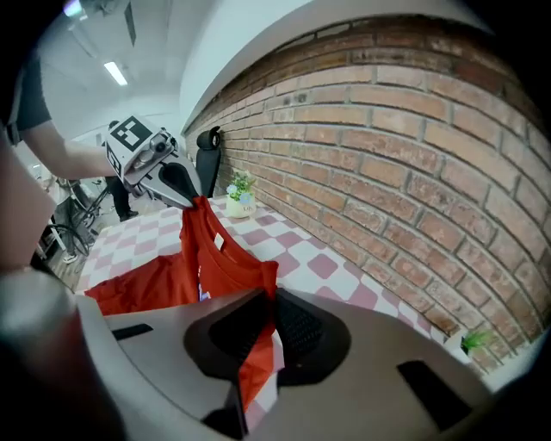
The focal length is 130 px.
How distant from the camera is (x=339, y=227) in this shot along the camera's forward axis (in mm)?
362

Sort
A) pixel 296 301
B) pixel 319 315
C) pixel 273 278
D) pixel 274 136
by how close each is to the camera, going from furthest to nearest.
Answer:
pixel 274 136 → pixel 273 278 → pixel 296 301 → pixel 319 315

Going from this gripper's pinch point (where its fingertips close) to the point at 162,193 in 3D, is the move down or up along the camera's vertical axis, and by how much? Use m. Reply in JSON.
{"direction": "up", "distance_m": 0.104}

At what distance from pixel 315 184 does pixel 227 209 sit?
13.69 inches

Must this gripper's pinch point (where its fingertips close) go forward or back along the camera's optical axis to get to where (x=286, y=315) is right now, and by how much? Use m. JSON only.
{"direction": "back", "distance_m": 0.022}

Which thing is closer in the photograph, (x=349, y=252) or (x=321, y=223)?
(x=349, y=252)

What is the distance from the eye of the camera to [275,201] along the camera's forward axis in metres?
0.571

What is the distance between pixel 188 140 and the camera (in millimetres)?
2283

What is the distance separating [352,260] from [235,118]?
923 millimetres

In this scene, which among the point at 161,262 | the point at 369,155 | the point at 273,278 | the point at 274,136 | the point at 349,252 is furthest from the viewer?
the point at 274,136

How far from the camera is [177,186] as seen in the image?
0.216 metres

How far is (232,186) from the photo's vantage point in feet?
1.459

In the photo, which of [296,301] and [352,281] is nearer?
[296,301]

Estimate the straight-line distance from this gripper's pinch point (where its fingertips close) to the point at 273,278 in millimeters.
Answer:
11

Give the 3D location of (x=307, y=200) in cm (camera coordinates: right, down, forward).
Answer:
(11.9, -8.5, 42.9)

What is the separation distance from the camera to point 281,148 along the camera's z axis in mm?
450

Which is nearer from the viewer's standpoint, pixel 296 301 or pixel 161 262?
pixel 296 301

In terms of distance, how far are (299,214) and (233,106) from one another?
77.6 centimetres

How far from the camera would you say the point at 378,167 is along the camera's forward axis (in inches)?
9.26

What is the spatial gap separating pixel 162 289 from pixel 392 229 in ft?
1.805

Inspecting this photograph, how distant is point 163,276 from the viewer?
25.2 centimetres

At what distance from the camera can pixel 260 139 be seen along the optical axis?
1.716 feet

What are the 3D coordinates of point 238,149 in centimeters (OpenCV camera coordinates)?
(-20.8, -45.7, 70.4)

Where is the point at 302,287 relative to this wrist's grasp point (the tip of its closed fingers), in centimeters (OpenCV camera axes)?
(7.7, 9.2, 17.8)

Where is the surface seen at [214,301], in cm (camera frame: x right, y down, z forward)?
(-4.0, 5.2, 7.7)

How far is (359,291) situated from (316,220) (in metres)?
0.248

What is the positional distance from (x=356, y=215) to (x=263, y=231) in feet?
0.981
